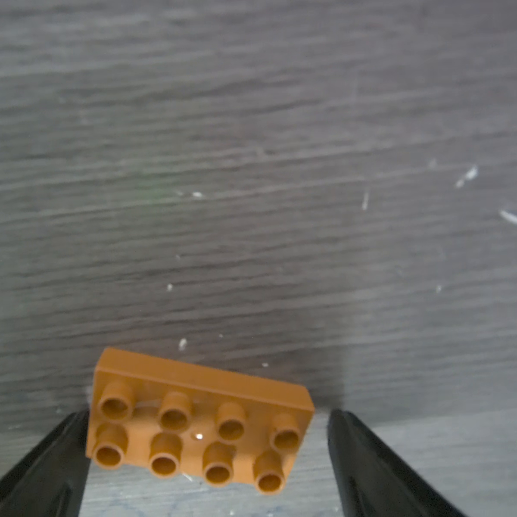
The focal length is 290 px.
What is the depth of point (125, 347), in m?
0.084
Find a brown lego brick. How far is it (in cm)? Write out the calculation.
Pixel: (215, 424)
Endpoints: (92, 405), (299, 445)
Apparent size = √((299 - 92)² + (445 - 405)²) = 211 px
Real size ≈ 5.8 cm
Distance from the camera = focal length × real size / apparent size = 290 × 5.8 / 211 = 8.0 cm
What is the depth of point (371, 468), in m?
0.075
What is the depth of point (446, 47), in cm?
6.1
